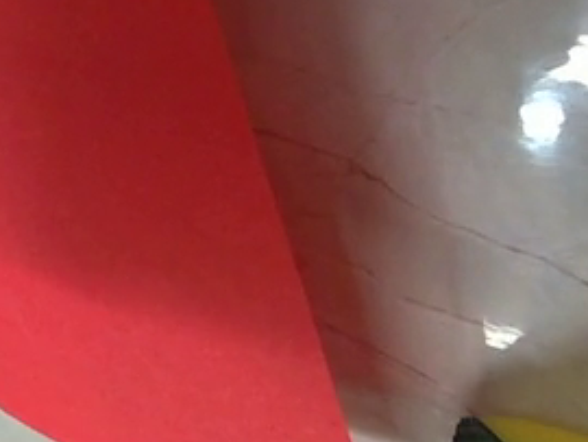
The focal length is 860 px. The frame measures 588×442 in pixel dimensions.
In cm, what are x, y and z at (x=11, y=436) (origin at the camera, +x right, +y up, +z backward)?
(-5.7, -4.4, -17.2)

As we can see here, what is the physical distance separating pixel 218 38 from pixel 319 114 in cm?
1.2

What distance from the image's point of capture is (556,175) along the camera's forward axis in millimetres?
77

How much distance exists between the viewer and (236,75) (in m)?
0.087

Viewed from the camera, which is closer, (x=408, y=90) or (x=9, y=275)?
(x=408, y=90)

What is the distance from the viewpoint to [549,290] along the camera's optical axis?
85 mm

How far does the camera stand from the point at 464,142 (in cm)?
7.9

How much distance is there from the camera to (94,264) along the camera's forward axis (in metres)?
0.111

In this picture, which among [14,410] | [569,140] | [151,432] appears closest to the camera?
[569,140]

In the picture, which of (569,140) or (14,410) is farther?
(14,410)

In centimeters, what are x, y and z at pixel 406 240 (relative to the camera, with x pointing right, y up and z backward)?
(1.1, -0.2, -8.9)

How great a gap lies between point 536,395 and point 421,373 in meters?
0.012

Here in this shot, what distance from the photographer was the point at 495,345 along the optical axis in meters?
0.092

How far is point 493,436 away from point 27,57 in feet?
0.204

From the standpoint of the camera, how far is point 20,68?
0.308 feet

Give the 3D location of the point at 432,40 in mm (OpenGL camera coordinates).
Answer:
(12, 15, -74)

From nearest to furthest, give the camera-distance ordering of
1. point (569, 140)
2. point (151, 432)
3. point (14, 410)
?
point (569, 140) → point (151, 432) → point (14, 410)

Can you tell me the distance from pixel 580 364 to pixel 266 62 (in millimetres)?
42

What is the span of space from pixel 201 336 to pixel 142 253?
0.013 meters

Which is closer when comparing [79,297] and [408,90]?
[408,90]

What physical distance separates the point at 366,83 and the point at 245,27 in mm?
13

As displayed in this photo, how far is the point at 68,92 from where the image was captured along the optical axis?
9.3 cm

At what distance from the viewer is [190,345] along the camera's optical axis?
113 millimetres
